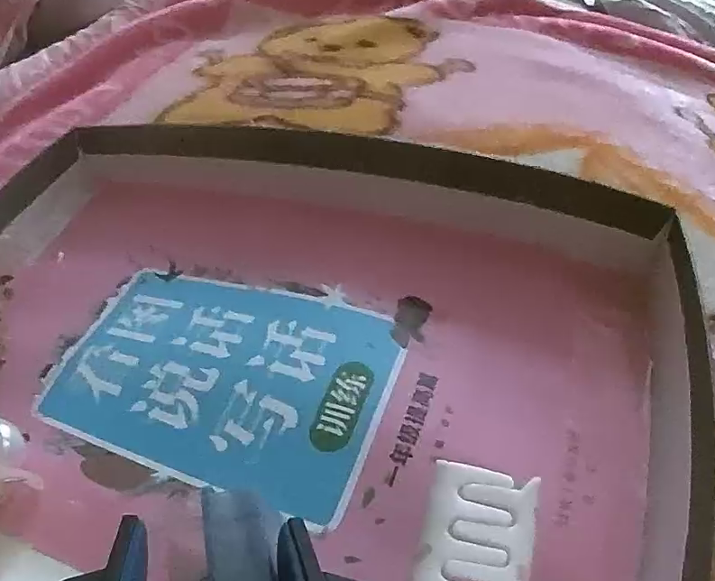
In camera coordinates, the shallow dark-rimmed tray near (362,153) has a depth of 23.8 cm.
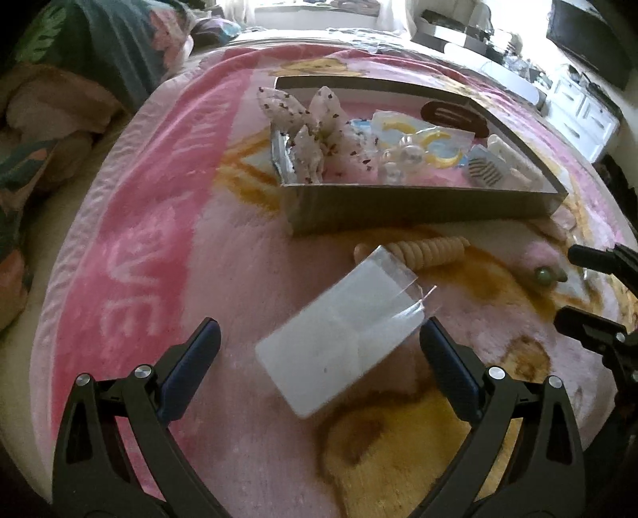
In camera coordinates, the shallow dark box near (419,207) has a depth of 14.3 cm.
